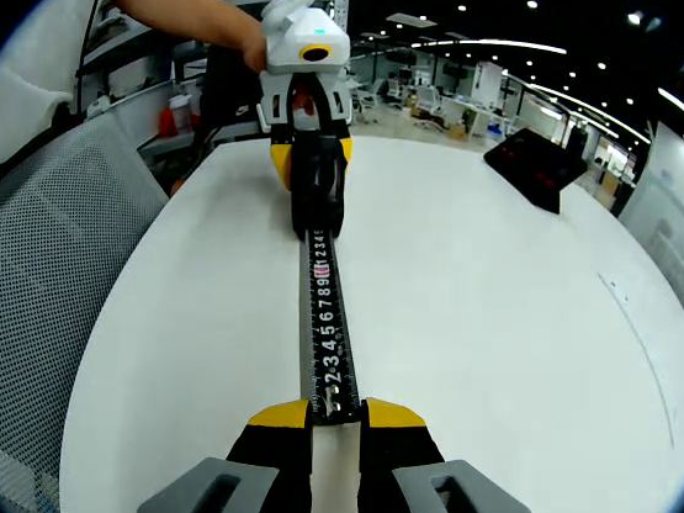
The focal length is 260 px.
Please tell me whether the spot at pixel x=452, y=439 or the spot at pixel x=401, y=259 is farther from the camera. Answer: The spot at pixel x=401, y=259
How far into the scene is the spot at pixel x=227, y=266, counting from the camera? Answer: 0.199 metres
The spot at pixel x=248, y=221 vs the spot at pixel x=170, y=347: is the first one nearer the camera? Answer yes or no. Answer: No
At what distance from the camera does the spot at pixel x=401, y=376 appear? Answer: 0.139 metres
